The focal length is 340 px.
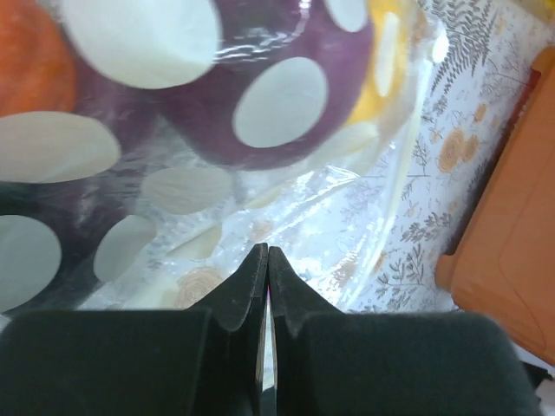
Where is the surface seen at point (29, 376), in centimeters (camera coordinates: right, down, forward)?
(-2.1, 1.5, 3.0)

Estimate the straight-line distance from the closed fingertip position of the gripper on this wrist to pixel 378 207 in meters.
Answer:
0.184

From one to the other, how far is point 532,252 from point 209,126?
0.390 metres

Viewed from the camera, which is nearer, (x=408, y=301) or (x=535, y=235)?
(x=535, y=235)

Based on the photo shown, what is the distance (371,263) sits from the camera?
329mm

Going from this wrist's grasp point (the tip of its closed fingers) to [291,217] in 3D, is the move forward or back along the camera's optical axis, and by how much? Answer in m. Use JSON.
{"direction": "forward", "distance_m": 0.091}

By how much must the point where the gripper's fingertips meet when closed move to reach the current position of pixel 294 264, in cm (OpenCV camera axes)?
(2.0, 2.4, 11.6)

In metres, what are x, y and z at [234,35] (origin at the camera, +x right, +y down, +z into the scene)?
(-0.008, -0.039, 0.076)

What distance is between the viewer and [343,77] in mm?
103

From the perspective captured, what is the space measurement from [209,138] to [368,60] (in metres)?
0.059

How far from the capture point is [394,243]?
0.346m

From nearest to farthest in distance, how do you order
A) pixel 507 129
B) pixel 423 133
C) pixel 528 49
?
pixel 423 133, pixel 528 49, pixel 507 129

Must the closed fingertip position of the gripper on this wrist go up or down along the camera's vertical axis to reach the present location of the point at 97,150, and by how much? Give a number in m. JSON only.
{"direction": "up", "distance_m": 0.034}

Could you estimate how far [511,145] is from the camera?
1.264 ft

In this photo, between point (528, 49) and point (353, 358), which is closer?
point (353, 358)

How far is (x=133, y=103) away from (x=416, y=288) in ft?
1.371

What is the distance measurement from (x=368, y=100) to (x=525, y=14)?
0.345 metres

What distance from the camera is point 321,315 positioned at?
34mm

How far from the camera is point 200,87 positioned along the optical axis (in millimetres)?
79

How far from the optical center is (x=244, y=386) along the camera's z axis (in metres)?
0.061

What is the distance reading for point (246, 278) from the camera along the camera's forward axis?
10.2 cm

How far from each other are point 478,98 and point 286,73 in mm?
337

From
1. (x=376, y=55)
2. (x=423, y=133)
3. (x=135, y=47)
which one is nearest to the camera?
(x=135, y=47)

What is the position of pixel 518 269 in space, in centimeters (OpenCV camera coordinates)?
(26.1, 6.2, 35.4)

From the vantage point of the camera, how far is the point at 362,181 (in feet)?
0.907

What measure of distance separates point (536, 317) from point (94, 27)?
0.430m
